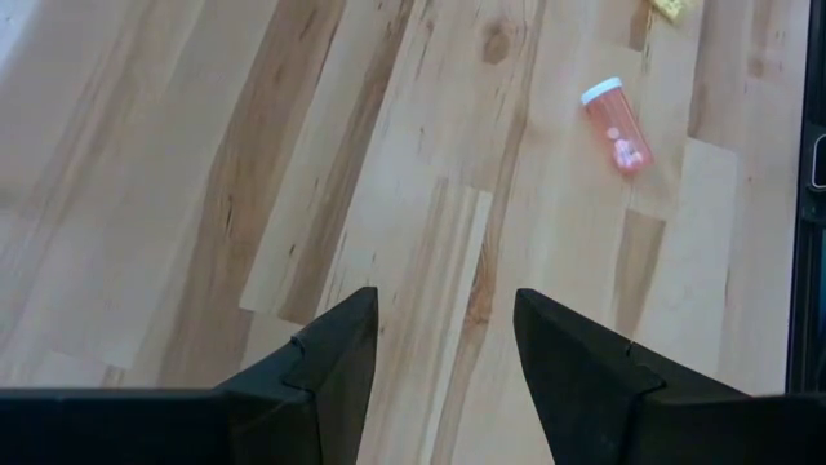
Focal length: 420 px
Can u tell how long the orange bottle is
Round it.
7 centimetres.
